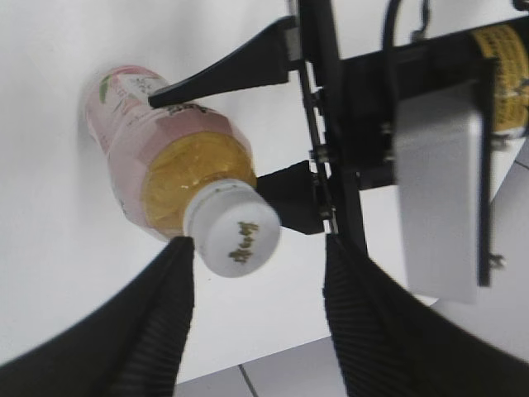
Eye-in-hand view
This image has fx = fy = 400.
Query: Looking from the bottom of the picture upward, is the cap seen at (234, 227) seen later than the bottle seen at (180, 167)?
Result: No.
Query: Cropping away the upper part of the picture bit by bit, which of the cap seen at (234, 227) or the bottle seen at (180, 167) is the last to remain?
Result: The cap.
